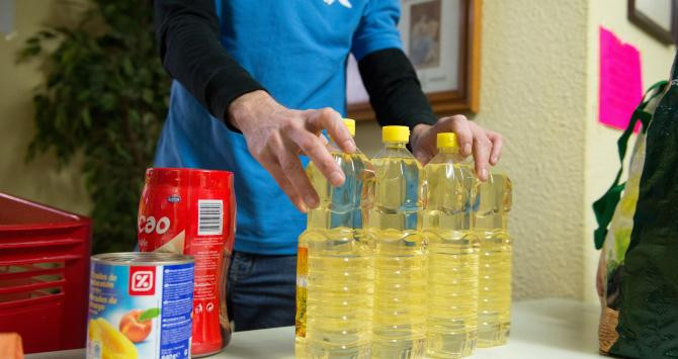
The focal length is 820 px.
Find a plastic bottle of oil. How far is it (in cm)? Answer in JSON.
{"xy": [494, 259], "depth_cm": 109.1}
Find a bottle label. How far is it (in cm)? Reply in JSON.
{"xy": [302, 290], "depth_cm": 90.1}
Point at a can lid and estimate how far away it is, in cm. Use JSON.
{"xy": [142, 258], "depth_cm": 86.6}
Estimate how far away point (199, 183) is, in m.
0.924
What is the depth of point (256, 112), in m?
0.941
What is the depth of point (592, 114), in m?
1.492
